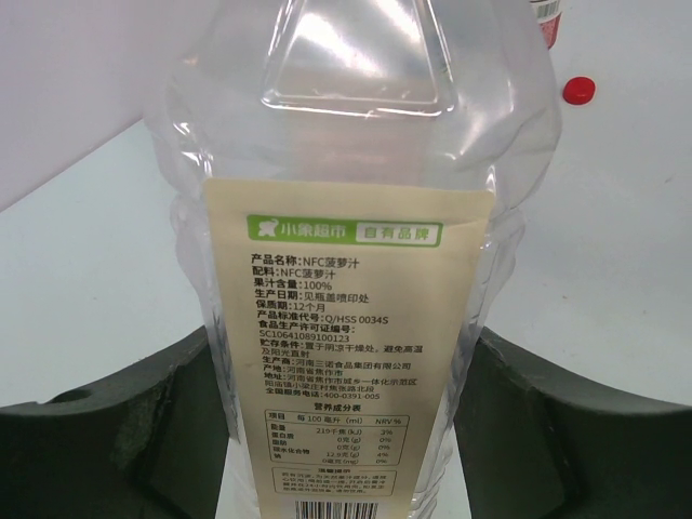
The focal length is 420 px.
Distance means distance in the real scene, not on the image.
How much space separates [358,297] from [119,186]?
0.609m

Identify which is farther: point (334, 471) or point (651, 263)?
point (651, 263)

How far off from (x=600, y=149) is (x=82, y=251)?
640 millimetres

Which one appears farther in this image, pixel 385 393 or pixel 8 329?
pixel 8 329

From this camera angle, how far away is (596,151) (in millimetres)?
448

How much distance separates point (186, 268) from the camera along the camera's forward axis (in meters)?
0.502

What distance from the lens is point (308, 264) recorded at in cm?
8.6

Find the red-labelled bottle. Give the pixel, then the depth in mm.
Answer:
(550,17), 457 mm

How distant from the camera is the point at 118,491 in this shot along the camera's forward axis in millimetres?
67

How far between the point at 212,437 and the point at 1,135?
64.7 centimetres

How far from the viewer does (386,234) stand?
0.274 feet

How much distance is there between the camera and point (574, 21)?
1.746ft

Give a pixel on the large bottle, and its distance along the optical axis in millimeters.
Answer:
[351, 249], 84 millimeters

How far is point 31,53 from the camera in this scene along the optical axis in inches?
19.90

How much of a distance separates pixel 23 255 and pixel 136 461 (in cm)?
65.6

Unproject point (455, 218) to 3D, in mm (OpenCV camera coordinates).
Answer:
(21, -9, 84)

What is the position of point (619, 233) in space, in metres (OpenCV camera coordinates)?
(0.262, -0.029, 0.407)

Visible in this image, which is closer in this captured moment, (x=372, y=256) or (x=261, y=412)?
(x=372, y=256)

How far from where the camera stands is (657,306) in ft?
1.222
